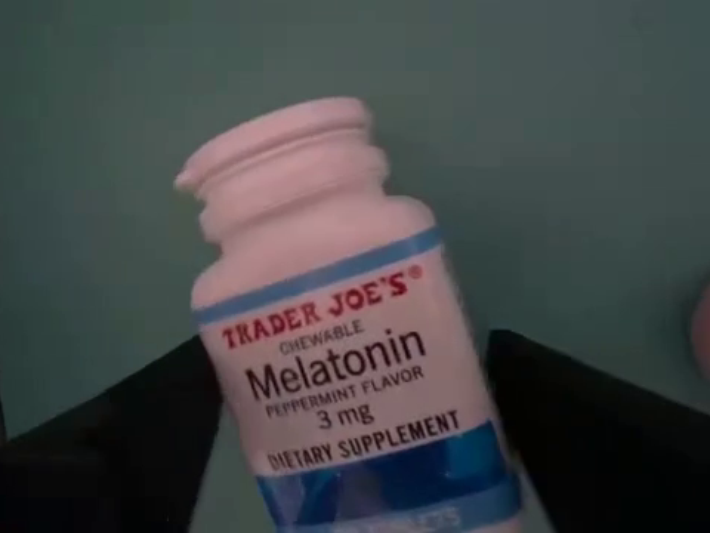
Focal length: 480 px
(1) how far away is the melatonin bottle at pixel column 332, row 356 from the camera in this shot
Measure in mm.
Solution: 77
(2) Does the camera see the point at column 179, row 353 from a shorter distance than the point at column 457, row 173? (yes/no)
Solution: Yes
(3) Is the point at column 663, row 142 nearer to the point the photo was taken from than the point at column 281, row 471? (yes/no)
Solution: No
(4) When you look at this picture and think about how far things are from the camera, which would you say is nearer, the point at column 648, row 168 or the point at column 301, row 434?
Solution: point at column 301, row 434
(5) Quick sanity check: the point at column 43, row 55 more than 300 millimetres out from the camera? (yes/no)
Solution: No
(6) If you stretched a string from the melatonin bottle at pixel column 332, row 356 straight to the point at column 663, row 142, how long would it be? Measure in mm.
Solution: 83
